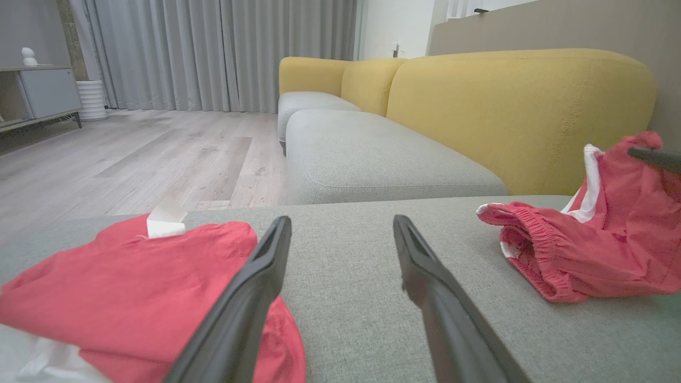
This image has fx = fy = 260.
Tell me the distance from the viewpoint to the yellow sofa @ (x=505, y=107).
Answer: 741mm
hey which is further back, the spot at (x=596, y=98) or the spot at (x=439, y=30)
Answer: the spot at (x=439, y=30)
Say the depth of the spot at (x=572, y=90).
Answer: 578mm
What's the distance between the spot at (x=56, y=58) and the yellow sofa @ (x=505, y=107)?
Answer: 3472mm
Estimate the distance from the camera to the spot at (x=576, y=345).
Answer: 195mm
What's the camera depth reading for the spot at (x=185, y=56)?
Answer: 2904mm
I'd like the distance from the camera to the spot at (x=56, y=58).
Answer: 2136mm
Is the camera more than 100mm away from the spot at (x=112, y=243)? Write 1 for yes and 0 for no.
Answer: 1
